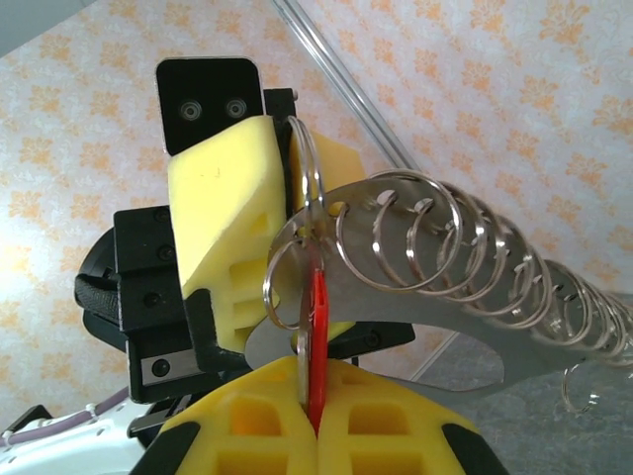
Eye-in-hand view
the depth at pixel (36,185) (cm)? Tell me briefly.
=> Its depth is about 66.6 cm.
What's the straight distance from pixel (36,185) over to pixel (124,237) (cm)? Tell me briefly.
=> ~68.4 cm
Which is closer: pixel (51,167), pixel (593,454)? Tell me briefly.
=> Pixel (593,454), by the look of it.
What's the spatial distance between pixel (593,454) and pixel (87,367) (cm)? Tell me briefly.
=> Looks like 77.0 cm.
